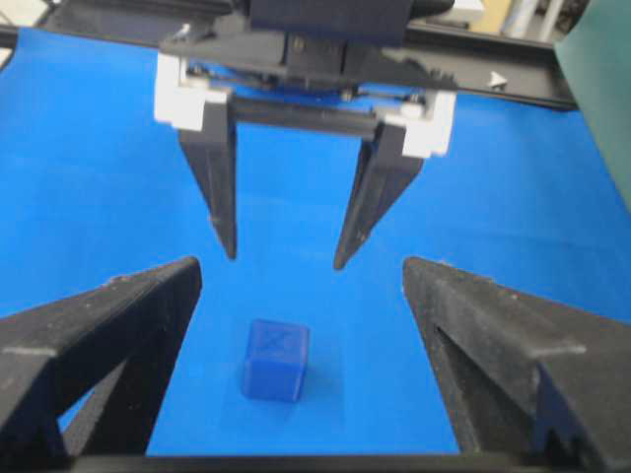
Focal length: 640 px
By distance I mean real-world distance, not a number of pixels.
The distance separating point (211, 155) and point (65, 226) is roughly 0.293m.
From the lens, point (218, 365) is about 0.450m away.
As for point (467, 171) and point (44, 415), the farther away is point (467, 171).
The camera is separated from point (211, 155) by 0.275m.
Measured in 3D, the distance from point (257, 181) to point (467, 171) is 0.222m.
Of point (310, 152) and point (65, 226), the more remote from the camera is point (310, 152).
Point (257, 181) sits 0.605m from the camera.
